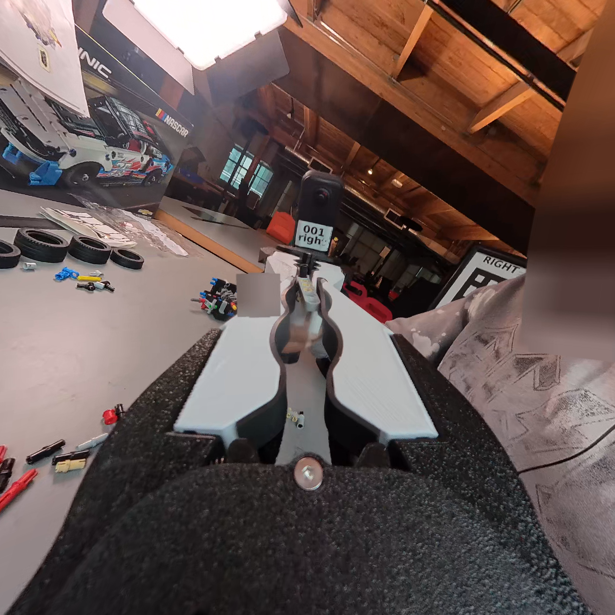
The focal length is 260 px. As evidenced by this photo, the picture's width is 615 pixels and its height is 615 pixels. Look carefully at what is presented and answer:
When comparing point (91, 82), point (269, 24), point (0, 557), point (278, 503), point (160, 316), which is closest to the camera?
point (278, 503)

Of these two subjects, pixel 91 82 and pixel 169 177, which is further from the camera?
pixel 169 177

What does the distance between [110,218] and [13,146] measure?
141 mm

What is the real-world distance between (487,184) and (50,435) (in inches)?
192.01

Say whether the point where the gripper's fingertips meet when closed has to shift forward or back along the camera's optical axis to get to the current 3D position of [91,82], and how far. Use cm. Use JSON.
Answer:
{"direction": "forward", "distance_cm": 25.9}

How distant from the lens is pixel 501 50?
2.084 meters

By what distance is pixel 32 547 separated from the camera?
0.384ft

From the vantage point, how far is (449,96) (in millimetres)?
3379

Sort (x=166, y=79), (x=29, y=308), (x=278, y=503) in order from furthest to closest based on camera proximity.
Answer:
1. (x=166, y=79)
2. (x=29, y=308)
3. (x=278, y=503)

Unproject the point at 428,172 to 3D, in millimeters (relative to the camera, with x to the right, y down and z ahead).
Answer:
(1782, -1989, 3802)

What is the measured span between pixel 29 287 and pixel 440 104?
4608mm

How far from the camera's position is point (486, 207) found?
3858mm

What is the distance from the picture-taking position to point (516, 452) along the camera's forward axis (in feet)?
0.737

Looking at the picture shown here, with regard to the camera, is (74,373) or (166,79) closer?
(74,373)

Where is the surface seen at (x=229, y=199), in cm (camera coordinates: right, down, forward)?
(-135.8, -189.1, 451.2)

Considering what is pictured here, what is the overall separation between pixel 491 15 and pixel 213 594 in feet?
10.960

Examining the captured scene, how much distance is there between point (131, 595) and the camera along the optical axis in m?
0.038

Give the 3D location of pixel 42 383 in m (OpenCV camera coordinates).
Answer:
(-0.186, 0.054, 0.181)

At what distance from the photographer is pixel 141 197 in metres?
0.609

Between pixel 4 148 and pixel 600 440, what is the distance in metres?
0.749

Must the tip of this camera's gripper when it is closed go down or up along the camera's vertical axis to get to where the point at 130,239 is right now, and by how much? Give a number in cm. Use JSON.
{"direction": "up", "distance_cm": 11.0}

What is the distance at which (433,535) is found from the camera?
4.4cm

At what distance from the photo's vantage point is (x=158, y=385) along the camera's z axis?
0.074 meters

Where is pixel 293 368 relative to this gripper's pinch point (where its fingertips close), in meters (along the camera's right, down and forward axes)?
(-0.021, 0.110, 0.250)

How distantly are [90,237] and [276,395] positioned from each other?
43.7 centimetres

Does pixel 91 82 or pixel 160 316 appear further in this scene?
pixel 91 82

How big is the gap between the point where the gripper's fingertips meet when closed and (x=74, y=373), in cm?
19.9
